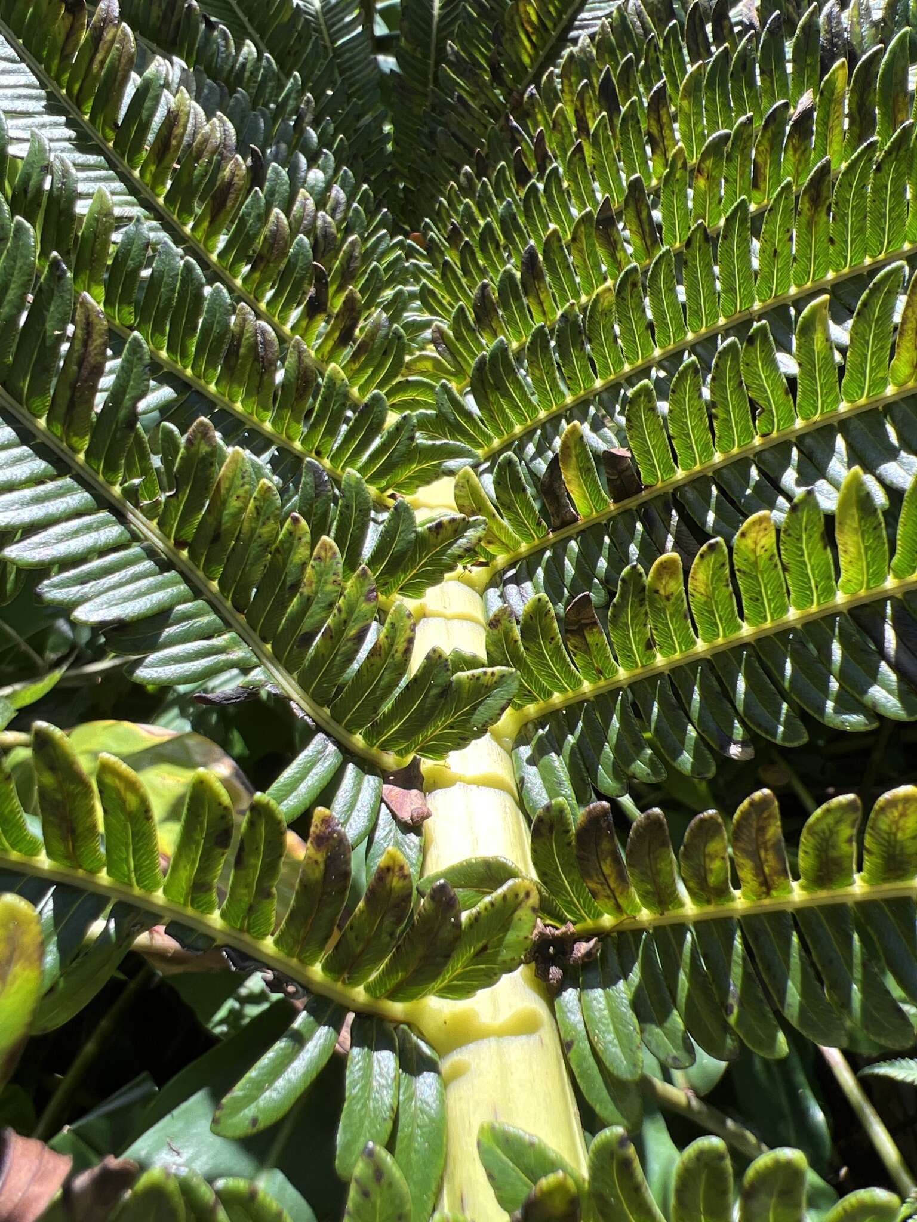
(1) What's the depth of the green leaflet @ <317, 891> in this frame? [m] Number only.
Solution: 0.168
(2) how about pixel <909, 241>, is it farther than 0.5 m from the camera
Solution: Nope.
(3) how far away is pixel <903, 404> from the camera in this shot
[m] Number only.
Solution: 0.219
(4) Camera distance of pixel <206, 297>? [m] Number only.
Solution: 0.246
(5) How far into the scene is pixel <143, 495>, counting from the camera? [m] Number only.
Solution: 0.216
